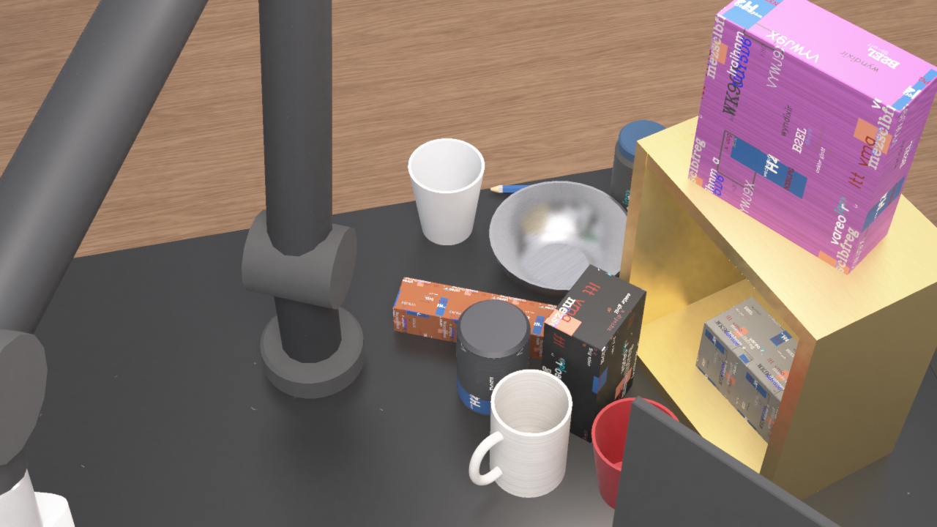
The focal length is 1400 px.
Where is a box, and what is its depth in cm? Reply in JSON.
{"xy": [809, 125], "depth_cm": 112.1}
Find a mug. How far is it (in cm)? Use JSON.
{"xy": [523, 452], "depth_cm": 132.8}
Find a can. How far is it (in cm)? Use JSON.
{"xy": [489, 350], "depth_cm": 137.1}
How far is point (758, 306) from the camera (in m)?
1.428
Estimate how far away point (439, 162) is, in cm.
159.4
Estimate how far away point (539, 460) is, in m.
1.339
